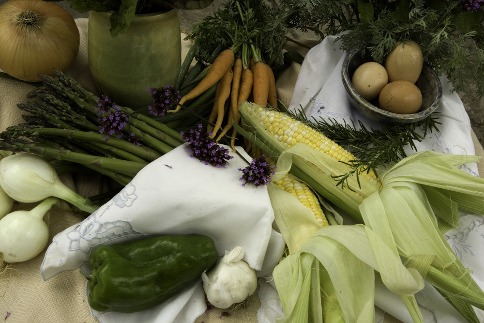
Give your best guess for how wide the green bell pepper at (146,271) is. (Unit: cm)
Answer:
7.3
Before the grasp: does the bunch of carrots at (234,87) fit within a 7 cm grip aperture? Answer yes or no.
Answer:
No
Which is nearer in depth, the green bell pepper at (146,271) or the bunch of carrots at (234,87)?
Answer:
green bell pepper
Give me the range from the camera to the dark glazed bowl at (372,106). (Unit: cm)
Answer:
70.0
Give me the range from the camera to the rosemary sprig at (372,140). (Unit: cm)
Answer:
70.3
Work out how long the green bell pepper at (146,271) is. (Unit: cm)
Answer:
14.4
